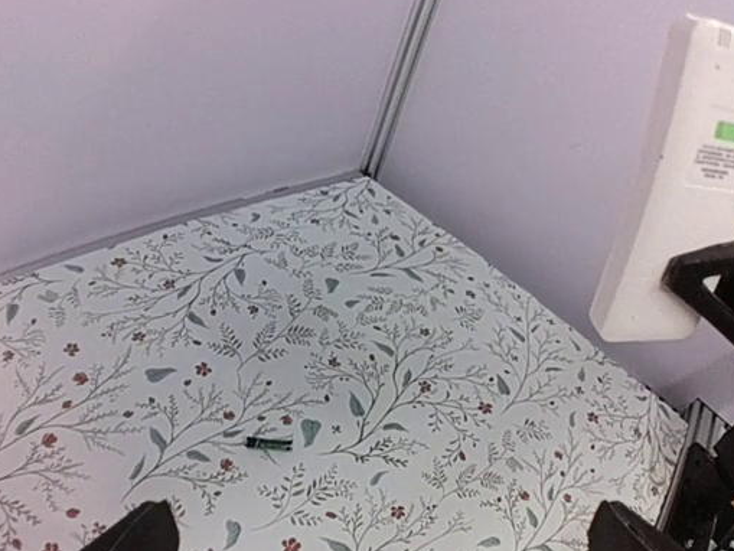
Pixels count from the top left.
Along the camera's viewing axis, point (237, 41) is 0.570 metres out.
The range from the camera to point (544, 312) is 0.725 metres.
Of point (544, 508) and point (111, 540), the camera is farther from point (544, 508).
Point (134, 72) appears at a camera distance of 0.494 metres.
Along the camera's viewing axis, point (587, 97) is 0.654 metres out.
